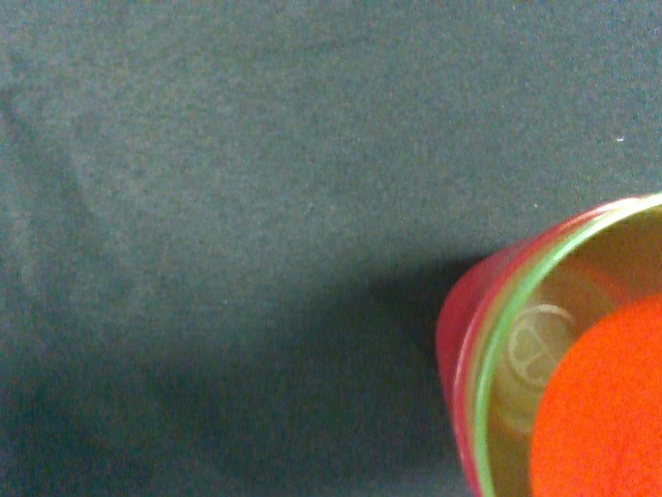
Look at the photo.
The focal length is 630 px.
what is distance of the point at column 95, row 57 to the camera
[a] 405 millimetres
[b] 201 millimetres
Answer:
b
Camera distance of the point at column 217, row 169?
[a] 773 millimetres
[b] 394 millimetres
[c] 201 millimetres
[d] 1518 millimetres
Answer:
c
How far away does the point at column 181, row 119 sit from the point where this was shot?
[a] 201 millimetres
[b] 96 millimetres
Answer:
a
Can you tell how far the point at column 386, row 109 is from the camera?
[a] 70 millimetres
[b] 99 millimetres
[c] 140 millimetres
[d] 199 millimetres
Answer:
d
